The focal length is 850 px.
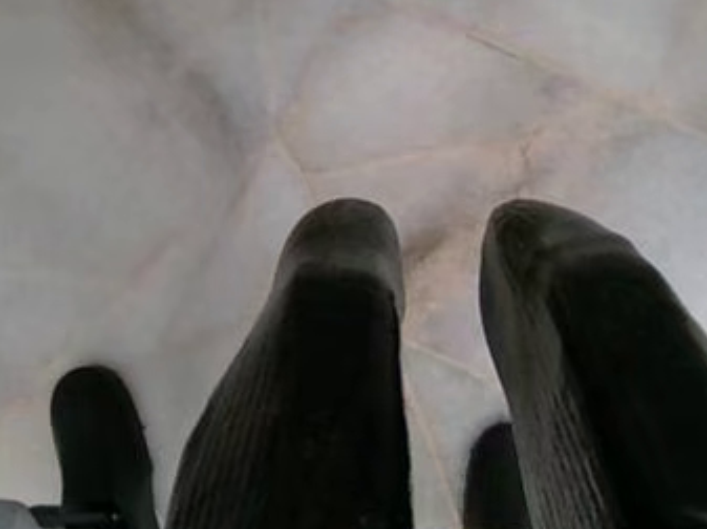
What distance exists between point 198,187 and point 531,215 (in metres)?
0.632

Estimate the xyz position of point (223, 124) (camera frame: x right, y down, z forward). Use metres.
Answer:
(-0.109, -0.117, 0.705)

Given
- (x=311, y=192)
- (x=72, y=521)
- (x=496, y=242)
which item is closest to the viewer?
(x=496, y=242)

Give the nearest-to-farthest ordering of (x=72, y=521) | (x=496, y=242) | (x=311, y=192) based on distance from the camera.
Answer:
(x=496, y=242) < (x=72, y=521) < (x=311, y=192)

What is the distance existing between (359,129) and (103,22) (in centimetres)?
25.3

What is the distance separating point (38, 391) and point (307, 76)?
34.4 cm

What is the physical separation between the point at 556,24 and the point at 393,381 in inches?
25.65

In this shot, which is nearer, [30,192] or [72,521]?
[72,521]

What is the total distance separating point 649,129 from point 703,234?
0.089 m

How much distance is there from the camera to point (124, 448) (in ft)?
2.205

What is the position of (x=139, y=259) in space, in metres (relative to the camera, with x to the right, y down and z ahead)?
(-0.178, -0.005, 0.707)

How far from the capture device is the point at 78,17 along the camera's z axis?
73.7 centimetres

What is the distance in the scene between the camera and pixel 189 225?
0.702 m

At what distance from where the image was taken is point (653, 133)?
650 mm

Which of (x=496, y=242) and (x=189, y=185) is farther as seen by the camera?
(x=189, y=185)

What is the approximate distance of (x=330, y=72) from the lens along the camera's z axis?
0.694 meters

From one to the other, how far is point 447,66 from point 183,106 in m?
0.225

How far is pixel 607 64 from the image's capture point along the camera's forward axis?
65.9cm

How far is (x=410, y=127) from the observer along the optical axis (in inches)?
26.77

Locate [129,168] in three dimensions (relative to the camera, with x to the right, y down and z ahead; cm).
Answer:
(-19.1, -8.1, 71.6)

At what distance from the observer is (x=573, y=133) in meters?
0.659

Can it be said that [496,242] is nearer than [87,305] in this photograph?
Yes

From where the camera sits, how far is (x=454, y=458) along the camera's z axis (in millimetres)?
654
